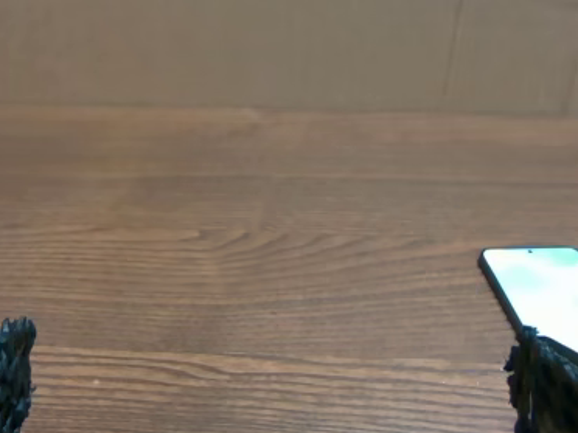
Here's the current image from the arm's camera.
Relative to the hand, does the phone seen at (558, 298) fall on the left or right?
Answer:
Easy: right.
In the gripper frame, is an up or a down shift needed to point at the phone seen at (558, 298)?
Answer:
It's down.
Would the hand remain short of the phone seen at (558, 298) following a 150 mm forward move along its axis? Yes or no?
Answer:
yes
